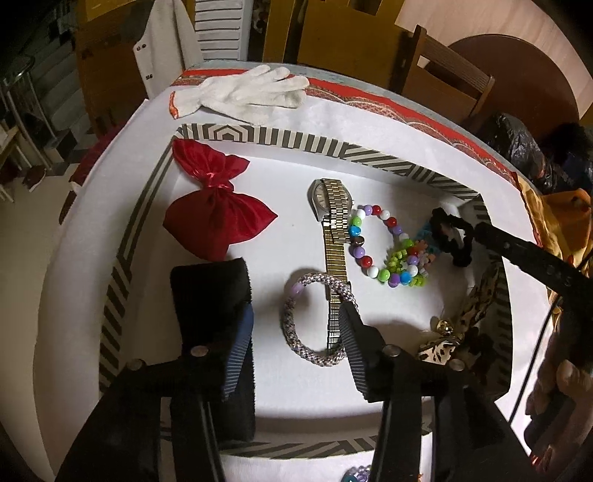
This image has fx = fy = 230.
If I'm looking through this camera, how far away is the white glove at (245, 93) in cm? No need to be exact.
23 cm
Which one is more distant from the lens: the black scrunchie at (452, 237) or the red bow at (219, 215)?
the black scrunchie
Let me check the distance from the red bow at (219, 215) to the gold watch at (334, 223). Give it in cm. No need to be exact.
9 cm
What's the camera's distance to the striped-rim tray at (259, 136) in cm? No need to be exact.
18 cm
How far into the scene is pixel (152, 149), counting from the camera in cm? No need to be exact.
19 cm
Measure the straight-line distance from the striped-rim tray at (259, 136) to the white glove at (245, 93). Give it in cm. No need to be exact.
12 cm
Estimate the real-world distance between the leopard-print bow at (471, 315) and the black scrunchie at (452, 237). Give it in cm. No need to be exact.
8 cm
